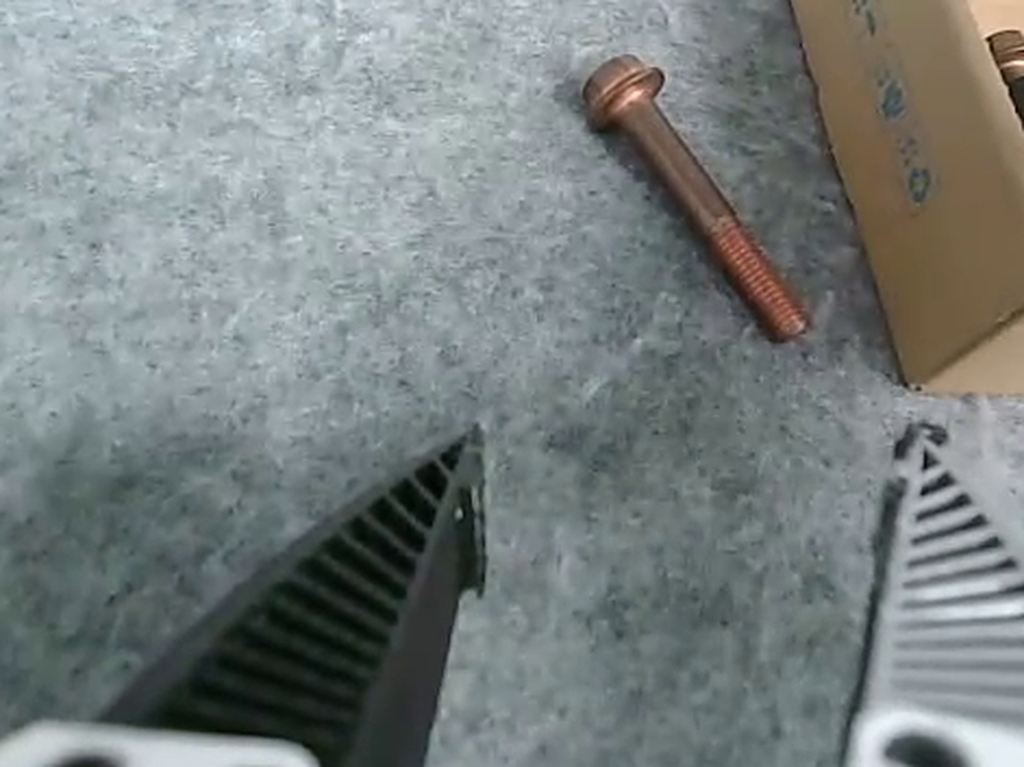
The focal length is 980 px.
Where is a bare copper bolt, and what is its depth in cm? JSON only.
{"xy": [696, 198], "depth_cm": 22.9}
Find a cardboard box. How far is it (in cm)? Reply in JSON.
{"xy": [892, 109], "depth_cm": 23.4}
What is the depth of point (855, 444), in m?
0.212
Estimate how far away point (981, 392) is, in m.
0.222
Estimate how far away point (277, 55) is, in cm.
23.5
